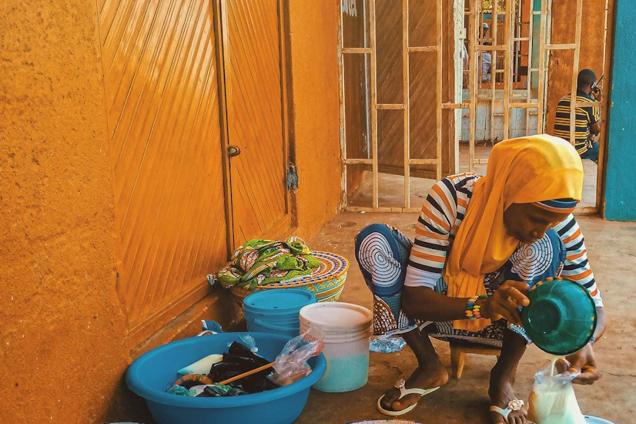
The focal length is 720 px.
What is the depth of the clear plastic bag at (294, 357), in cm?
232.6
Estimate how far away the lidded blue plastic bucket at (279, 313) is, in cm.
284.8
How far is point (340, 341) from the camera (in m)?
2.686
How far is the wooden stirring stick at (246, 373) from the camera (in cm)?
233.0
